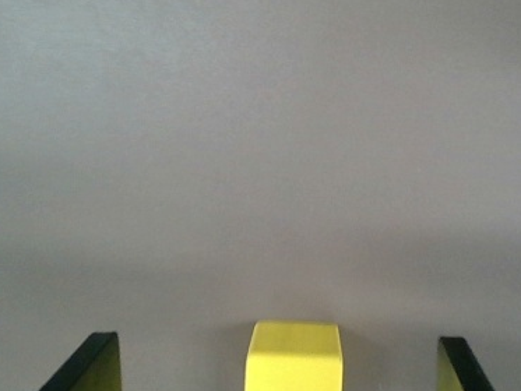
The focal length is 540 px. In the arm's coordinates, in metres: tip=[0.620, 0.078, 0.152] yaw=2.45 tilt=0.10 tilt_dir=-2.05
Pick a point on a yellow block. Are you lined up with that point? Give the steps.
Yellow block: pixel (295, 359)
Where the gripper would land: (304, 251)
Error right in the picture ≈ -0.003 m
Error up in the picture ≈ -0.047 m
Picture right, in the arm's axes = (cos(yaw), sin(yaw)) = (cos(2.45), sin(2.45)) = (-0.770, 0.638)
Picture up, in the arm's axes = (-sin(yaw), cos(yaw)) = (-0.638, -0.770)
Move = error right * picture right + error up * picture up = -0.003 * (-0.770, 0.638) + (-0.047) * (-0.638, -0.770) = (0.032, 0.034) m
Goal = tip + move = (0.620, 0.078) + (0.032, 0.034) = (0.652, 0.112) m
Distance to move = sqrt(0.032^2 + 0.034^2) = 0.047 m
Lined up (within 0.02 m)? 0.047 >= 0.02, so no
